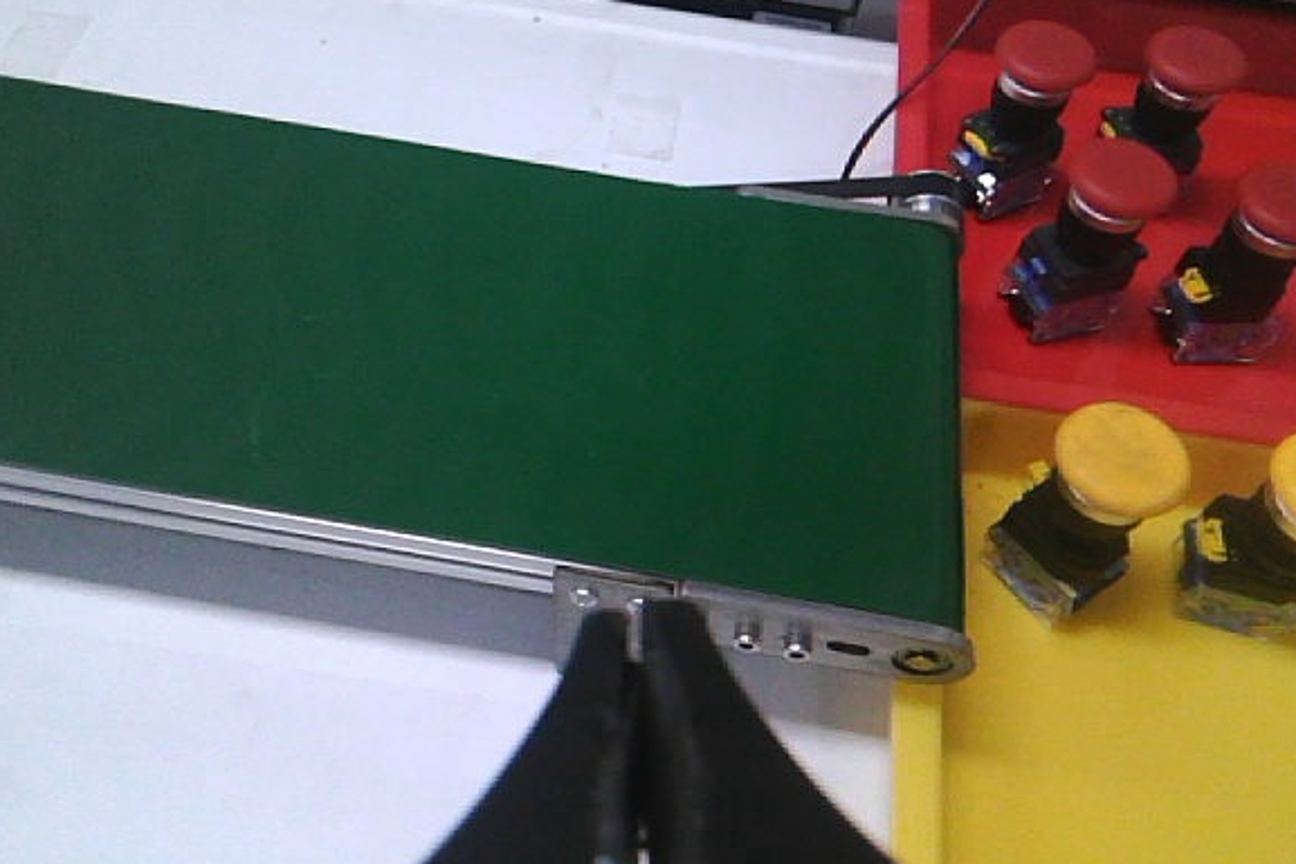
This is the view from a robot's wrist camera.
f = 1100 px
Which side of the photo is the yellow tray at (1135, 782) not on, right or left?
left
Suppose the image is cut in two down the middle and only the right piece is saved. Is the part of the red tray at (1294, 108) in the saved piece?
yes
